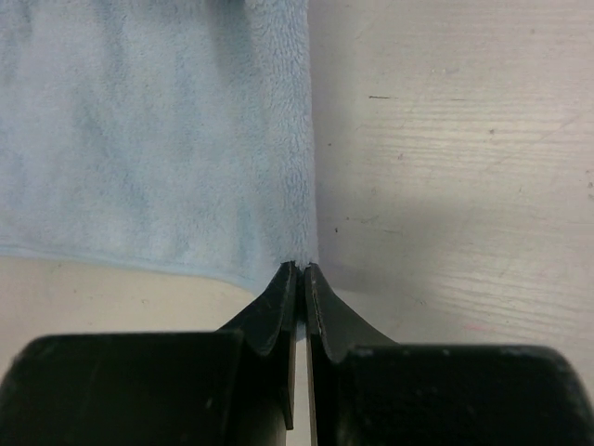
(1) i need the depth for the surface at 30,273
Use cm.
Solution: Approximately 25.1cm.
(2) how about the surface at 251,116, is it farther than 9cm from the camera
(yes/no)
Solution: yes
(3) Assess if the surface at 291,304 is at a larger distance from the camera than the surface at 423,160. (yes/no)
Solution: no
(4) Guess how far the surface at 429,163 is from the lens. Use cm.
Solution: Its depth is about 16.9cm.
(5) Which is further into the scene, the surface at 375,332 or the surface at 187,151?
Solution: Probably the surface at 187,151.
